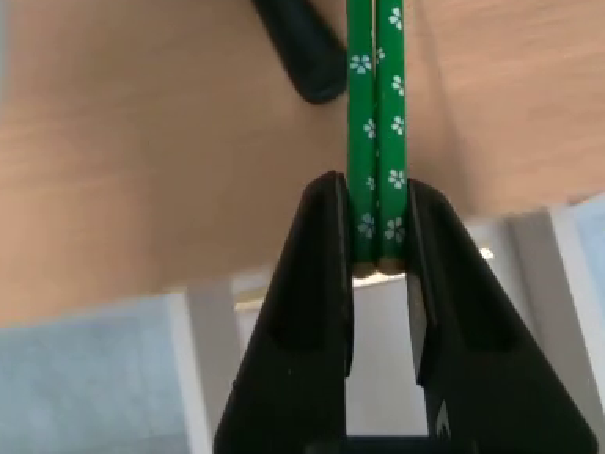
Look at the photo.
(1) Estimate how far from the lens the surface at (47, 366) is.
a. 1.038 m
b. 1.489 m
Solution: a.
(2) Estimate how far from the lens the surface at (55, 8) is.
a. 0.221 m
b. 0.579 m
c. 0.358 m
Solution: a.
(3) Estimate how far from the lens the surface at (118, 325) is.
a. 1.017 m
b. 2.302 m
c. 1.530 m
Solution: a.
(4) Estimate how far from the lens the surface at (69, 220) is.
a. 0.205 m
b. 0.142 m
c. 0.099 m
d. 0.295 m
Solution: a.
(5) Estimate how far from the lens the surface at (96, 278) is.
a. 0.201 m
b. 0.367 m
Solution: a.
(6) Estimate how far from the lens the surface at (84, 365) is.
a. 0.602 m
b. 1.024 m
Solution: b.
